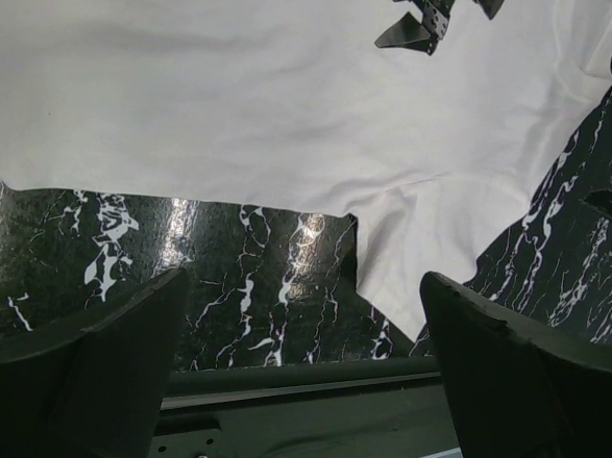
**Question:** I want to know how far pixel (462, 164) is from the camera.
A. 0.379 metres
B. 0.181 metres
**Answer:** A. 0.379 metres

**Question:** Looking at this photo, would you say pixel (126, 156) is nearer to the camera than pixel (279, 281)?
A. No
B. Yes
**Answer:** B. Yes

**Question:** Compute the depth of pixel (248, 23) in camera coordinates.
A. 0.252 metres
B. 0.131 metres
C. 0.035 metres
D. 0.068 metres
**Answer:** A. 0.252 metres

**Question:** At what distance from the camera does pixel (7, 330) appear?
A. 0.090 metres
B. 0.180 metres
C. 0.255 metres
D. 0.127 metres
**Answer:** C. 0.255 metres

**Question:** How much distance separates the camera from pixel (262, 229)?
A. 0.310 metres
B. 0.458 metres
**Answer:** A. 0.310 metres

